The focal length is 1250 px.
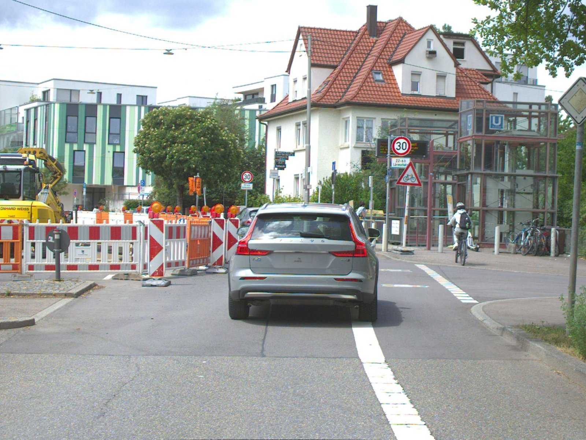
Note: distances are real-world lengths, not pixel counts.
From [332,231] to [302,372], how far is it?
11.9 feet

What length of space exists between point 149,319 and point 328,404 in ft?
21.7

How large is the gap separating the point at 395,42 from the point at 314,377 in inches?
2579

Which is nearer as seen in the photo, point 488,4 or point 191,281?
point 488,4

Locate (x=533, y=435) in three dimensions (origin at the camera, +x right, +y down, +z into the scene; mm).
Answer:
(1596, 1420, 8370)

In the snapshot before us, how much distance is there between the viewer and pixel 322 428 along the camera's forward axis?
8.48 meters

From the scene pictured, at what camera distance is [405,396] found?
32.5ft

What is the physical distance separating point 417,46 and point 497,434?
66642mm

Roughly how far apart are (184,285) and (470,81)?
54.9 metres

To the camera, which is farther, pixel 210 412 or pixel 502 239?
pixel 502 239

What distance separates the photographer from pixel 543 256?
38.7m

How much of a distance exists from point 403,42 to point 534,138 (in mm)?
34272

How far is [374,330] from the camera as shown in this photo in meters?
14.9

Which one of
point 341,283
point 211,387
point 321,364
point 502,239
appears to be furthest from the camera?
point 502,239

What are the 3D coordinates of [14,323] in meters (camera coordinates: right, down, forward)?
(-3.14, 1.16, 14.11)

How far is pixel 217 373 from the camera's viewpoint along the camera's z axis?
11.0 m

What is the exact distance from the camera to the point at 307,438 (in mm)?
8123

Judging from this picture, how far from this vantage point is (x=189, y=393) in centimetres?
979

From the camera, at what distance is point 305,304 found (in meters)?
14.8

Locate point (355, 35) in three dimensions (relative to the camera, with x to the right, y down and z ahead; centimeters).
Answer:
(385, -1134, 7770)

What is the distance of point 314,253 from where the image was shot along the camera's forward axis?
1455cm

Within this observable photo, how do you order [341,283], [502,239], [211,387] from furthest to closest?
[502,239] → [341,283] → [211,387]

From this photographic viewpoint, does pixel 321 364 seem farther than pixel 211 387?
Yes
